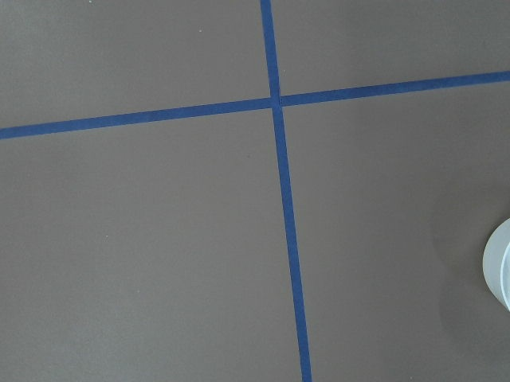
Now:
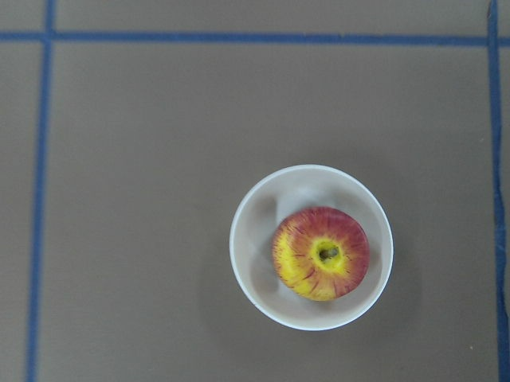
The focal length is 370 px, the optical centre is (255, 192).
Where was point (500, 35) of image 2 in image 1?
out of view
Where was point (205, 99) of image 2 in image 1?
[442, 155]
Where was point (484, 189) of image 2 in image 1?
out of view
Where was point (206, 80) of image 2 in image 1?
[442, 139]
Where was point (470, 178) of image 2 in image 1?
out of view
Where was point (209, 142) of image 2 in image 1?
[450, 187]
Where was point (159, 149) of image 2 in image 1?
[413, 198]
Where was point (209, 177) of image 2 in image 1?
[453, 213]
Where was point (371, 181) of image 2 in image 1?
out of view
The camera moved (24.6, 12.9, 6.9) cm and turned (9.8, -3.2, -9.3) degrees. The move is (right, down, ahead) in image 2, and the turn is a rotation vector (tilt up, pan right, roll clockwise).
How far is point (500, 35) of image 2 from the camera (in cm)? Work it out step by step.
In image 1: out of view, so can't triangulate
Depth by eye ≈ 29.2 cm
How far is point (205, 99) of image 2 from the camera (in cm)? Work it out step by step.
In image 1: (442, 155)
Lens distortion: small
With the camera's turn undone = (442, 155) rotated by (-9.8, 3.2, 9.3) degrees = (468, 252)
Shift in x = 468 − 205 = 263 px
Pixels from centre = 468 − 255 = 213 px
Depth = (focal length × move right − pixels from centre × move ahead) ÷ shift = (370 × 24.6 − 213 × 6.9) ÷ 263 = (9102 − 1469.7) ÷ 263 = 7632.3 ÷ 263 = 29.0 cm
